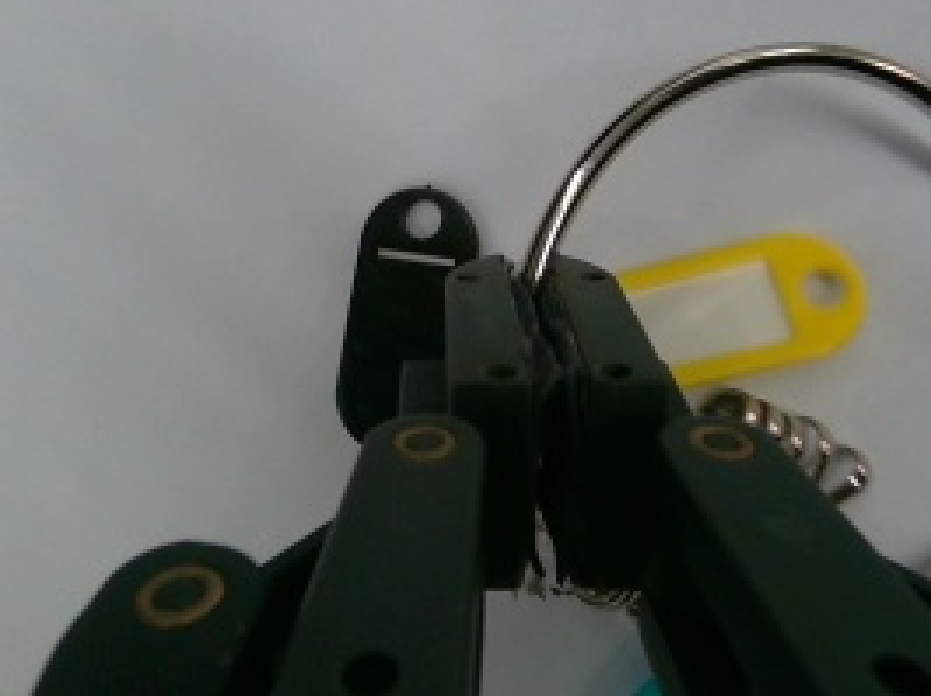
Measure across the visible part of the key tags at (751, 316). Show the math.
True size ≈ 2.2 cm
Opposite edges: (734, 242), (764, 371)
Size in pixels = √((764 - 734)² + (371 - 242)²) = 132 px
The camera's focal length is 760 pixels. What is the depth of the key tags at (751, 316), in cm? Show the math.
Depth = focal length · true size / size in pixels = 760 · 2.2 / 132 = 12.7 cm
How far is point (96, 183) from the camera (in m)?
0.154
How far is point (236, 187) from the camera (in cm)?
14.8
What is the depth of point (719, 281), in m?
0.129
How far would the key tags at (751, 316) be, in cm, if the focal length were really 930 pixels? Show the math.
Depth = focal length · true size / size in pixels = 930 · 2.2 / 132 = 15.5 cm
